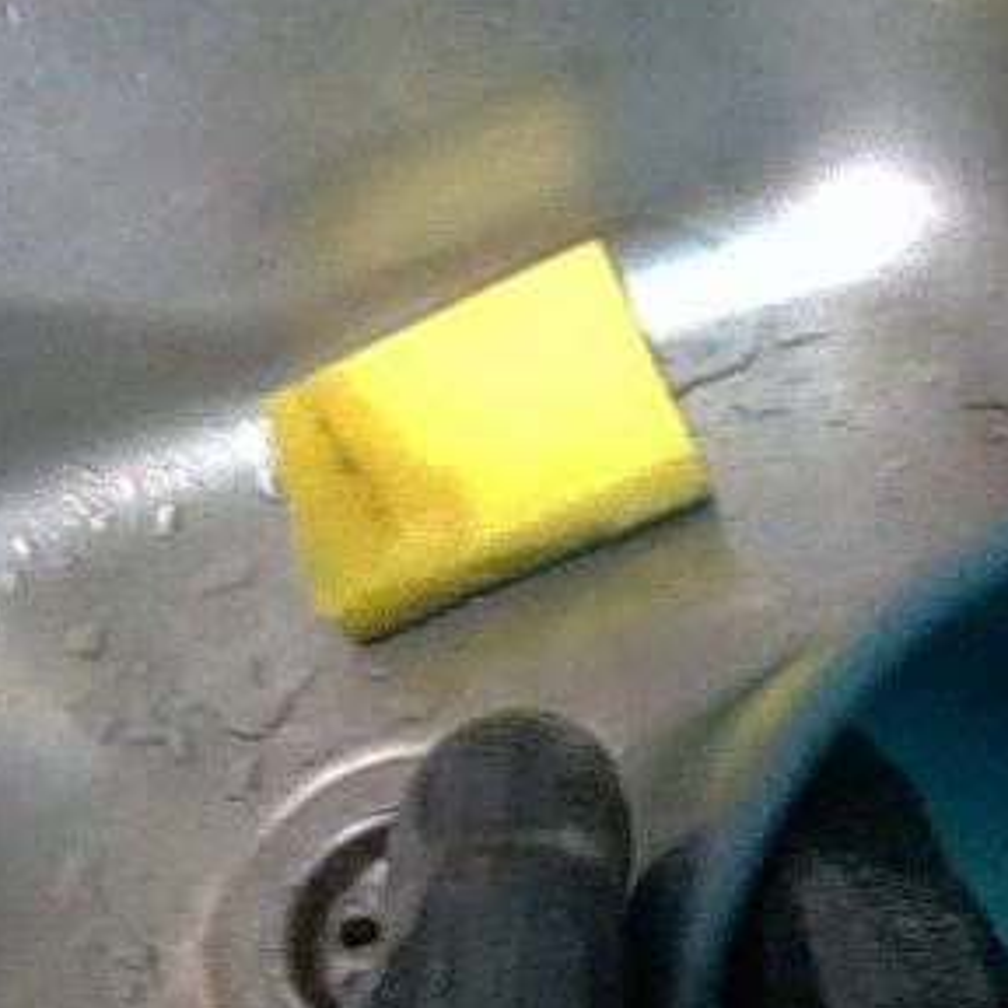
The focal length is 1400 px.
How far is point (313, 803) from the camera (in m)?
0.32
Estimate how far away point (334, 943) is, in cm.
30.5
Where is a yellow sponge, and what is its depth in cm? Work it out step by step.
Position in the image: (505, 435)
Opposite edges: (294, 521), (651, 368)
Apparent size = sqrt((651 - 294)**2 + (521 - 368)**2) = 388 px
Physical size ~ 9.0 cm
Depth = focal length * physical size / apparent size = 1400 * 9.0 / 388 = 32.5 cm
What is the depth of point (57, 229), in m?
0.32
